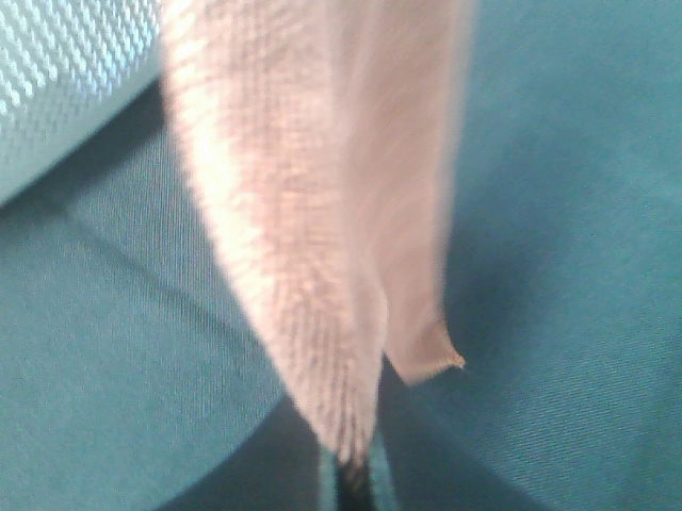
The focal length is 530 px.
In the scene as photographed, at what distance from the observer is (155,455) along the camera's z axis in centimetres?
33.1

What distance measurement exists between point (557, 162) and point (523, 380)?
18.1 cm

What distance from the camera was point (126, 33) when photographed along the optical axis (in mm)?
429

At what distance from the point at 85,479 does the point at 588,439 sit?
30.8cm

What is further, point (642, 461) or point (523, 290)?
point (523, 290)

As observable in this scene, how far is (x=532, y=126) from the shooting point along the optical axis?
0.446m

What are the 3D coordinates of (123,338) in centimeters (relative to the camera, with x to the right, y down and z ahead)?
(-14.9, 6.9, 36.7)

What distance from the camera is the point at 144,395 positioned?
0.348 meters

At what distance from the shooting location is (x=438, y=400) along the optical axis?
0.344 meters

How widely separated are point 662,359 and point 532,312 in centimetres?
8.6

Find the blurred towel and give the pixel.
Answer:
[277,213]

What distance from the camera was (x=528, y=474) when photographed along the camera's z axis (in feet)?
1.060

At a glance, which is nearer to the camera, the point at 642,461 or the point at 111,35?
the point at 642,461

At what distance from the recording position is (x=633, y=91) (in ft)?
1.514

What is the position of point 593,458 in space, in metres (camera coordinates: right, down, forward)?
(0.153, 0.134, 0.327)

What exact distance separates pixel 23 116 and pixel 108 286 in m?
0.137

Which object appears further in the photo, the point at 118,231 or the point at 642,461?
the point at 118,231

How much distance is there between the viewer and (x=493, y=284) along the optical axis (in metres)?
0.380
